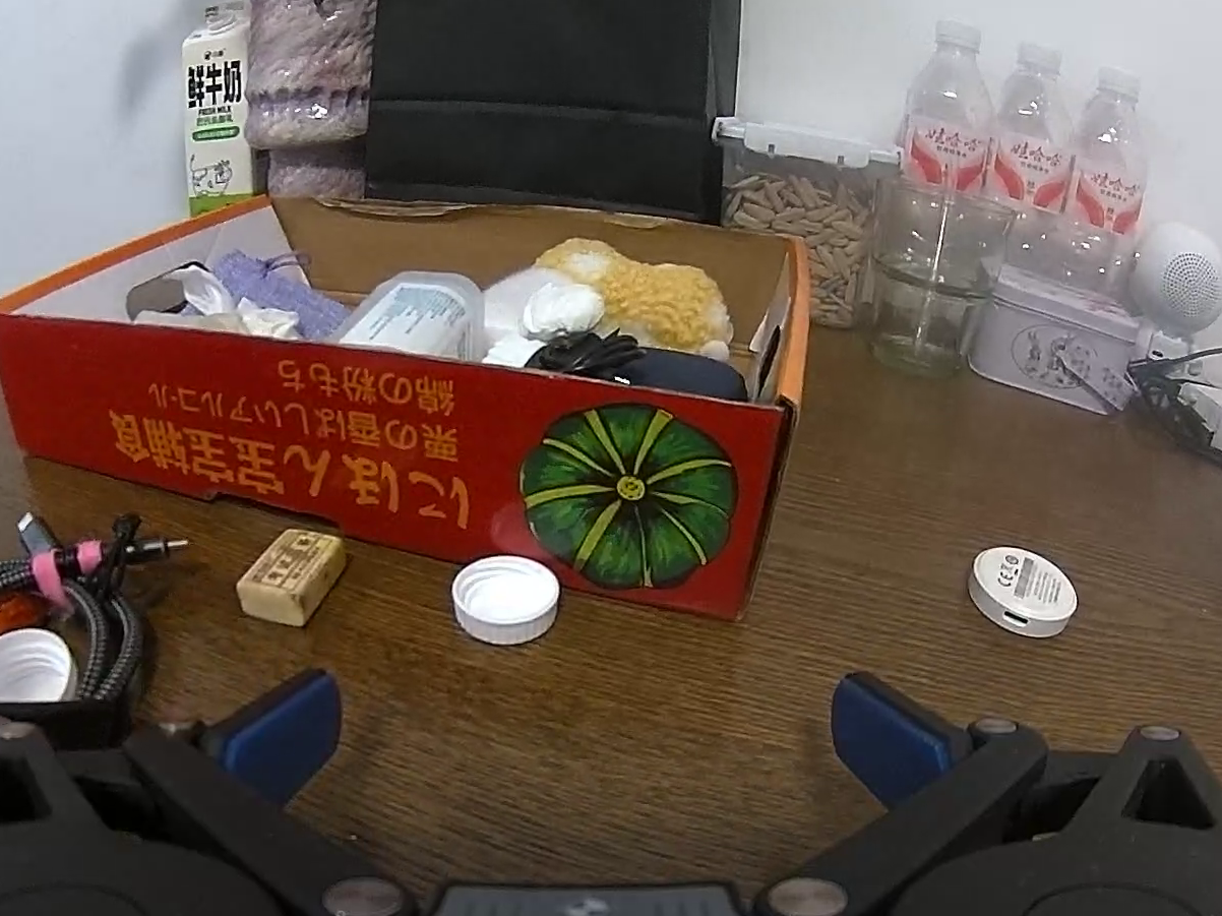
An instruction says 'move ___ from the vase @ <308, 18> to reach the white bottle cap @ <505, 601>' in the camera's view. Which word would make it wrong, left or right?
left
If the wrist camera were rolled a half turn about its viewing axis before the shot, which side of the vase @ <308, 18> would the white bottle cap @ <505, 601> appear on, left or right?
left
